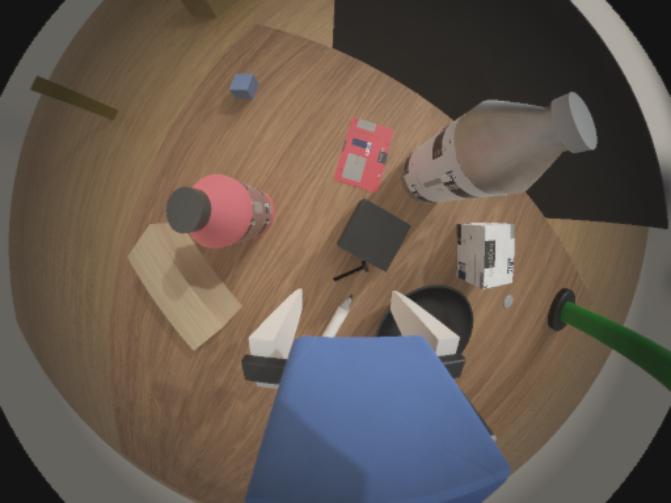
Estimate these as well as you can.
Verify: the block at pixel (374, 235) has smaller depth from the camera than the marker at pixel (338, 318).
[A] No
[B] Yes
[B] Yes
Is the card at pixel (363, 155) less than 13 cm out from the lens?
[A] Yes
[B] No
[B] No
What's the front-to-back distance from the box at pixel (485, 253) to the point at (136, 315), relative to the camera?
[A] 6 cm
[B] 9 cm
[A] 6 cm
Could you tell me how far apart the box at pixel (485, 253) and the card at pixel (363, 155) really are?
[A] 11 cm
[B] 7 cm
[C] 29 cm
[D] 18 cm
[D] 18 cm
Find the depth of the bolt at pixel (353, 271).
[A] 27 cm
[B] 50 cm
[A] 27 cm
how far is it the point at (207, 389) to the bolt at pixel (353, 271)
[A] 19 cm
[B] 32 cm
[B] 32 cm
